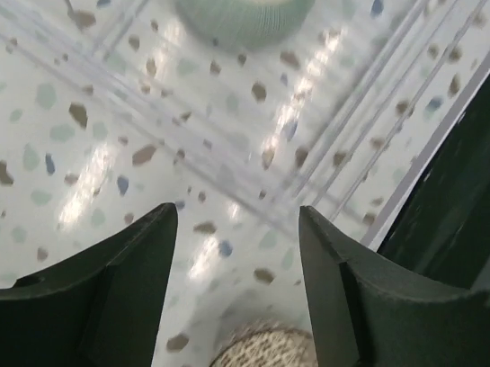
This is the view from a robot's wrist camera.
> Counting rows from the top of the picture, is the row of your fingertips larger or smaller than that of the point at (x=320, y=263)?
smaller
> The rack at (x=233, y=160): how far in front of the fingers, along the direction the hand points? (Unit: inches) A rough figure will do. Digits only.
5
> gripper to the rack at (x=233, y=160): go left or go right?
left
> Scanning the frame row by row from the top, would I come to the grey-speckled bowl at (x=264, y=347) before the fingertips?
no
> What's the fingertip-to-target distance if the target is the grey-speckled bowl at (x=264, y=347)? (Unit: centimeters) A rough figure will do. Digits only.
18
